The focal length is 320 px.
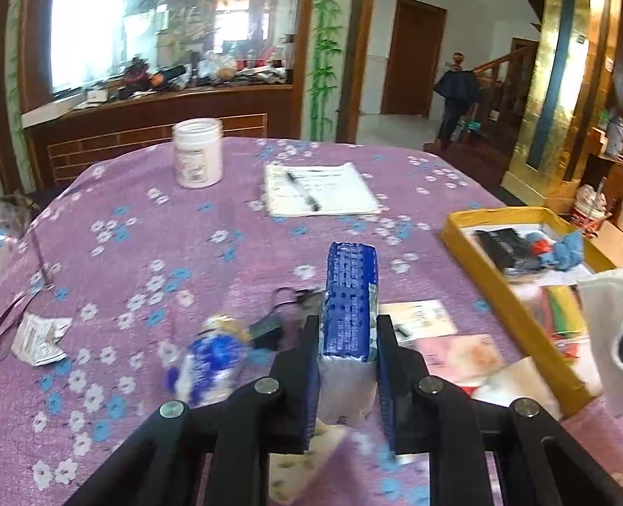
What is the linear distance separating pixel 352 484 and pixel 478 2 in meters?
6.275

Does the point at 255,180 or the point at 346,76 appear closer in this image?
the point at 255,180

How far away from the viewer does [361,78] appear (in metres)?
1.181

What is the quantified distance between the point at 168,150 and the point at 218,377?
52.4 centimetres

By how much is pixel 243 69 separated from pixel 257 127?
26.4cm

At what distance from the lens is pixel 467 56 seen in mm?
4184

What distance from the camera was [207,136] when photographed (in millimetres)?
478

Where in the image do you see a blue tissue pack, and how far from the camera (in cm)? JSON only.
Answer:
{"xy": [350, 302], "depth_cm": 11.6}

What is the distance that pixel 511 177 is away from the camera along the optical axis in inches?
77.96

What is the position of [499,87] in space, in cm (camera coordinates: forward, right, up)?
(284.9, 217.3, 198.1)

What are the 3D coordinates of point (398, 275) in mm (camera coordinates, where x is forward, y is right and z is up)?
(359, 102, -27)

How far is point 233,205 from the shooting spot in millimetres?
476

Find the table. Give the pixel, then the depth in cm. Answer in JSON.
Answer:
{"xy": [145, 256], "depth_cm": 36.6}

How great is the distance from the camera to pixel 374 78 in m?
4.291

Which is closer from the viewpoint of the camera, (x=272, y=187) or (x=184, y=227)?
(x=184, y=227)

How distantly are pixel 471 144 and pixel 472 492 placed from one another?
3.585 m

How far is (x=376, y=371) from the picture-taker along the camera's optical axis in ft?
0.330

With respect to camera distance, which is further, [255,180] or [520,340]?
[255,180]

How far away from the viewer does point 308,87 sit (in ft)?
4.128
